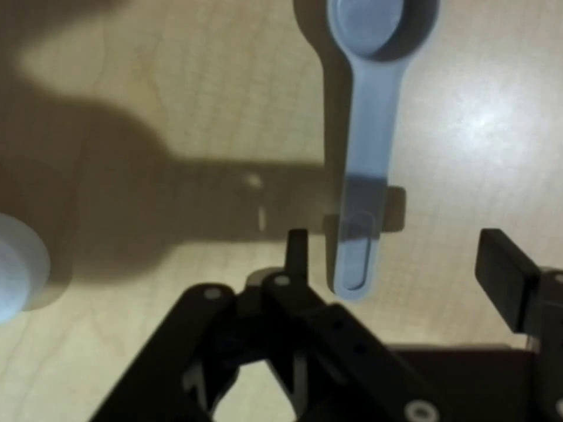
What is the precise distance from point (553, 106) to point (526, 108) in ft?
0.041

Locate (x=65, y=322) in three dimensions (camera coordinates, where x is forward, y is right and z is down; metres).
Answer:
(0.202, -0.096, 0.050)

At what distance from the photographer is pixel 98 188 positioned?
0.601ft

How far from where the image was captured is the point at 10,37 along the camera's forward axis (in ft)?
0.537

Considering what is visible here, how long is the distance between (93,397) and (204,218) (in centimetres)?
10.7

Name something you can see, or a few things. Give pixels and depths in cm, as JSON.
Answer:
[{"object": "spoon", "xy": [373, 126], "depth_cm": 16.8}]

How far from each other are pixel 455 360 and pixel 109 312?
0.161m

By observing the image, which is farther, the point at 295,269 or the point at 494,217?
the point at 494,217

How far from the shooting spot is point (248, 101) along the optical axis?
0.175 m

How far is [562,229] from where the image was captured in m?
0.203

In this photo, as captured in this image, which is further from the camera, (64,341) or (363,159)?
(64,341)

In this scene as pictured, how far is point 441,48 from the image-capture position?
0.173m

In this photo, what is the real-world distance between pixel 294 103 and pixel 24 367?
0.172 meters

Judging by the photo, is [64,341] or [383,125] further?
[64,341]

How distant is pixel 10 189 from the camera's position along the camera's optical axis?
0.181 m

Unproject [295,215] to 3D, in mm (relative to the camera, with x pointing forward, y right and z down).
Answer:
(192, 7, 2)

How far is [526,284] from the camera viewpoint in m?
0.124

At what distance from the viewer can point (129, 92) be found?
0.563 ft
